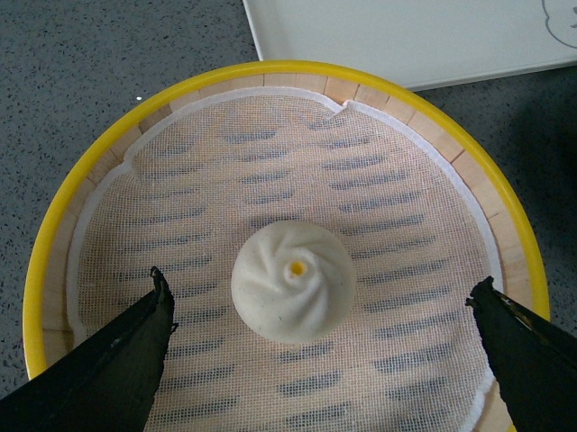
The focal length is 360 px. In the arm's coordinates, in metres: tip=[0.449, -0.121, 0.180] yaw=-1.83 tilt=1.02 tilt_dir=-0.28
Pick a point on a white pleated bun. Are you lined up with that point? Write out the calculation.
White pleated bun: at (293, 282)
Where the gripper would land, going straight down: (303, 333)
Gap right in the picture ≈ -0.005 m
Gap up in the picture ≈ 0.018 m
Picture right, in the arm's axes = (cos(yaw), sin(yaw)) = (cos(-1.83), sin(-1.83)) = (-0.256, -0.967)
Picture up, in the arm's axes = (-sin(yaw), cos(yaw)) = (0.967, -0.256)
Move = gap right × picture right + gap up × picture up = -0.005 × (-0.256, -0.967) + 0.018 × (0.967, -0.256) = (0.019, 0.000) m
New position = tip + move = (0.449, -0.121) + (0.019, 0.000) = (0.468, -0.121) m
Length of the move = √(0.019² + 0.000²) = 0.019 m
Lined up (within 0.02 m)? 0.019 < 0.02, so yes
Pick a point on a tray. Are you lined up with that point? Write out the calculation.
Tray: at (406, 37)
Where the gripper would land, going straight down: (303, 333)
Gap right in the picture ≈ 0.086 m
Gap up in the picture ≈ 0.236 m
Picture right, in the arm's axes = (cos(yaw), sin(yaw)) = (cos(-1.83), sin(-1.83)) = (-0.256, -0.967)
Picture up, in the arm's axes = (-sin(yaw), cos(yaw)) = (0.967, -0.256)
Move = gap right × picture right + gap up × picture up = 0.086 × (-0.256, -0.967) + 0.236 × (0.967, -0.256) = (0.206, -0.144) m
New position = tip + move = (0.449, -0.121) + (0.206, -0.144) = (0.655, -0.265) m
Length of the move = √(0.206² + (-0.144)²) = 0.251 m
Lined up (within 0.02 m)? 0.251 ≥ 0.02, so no
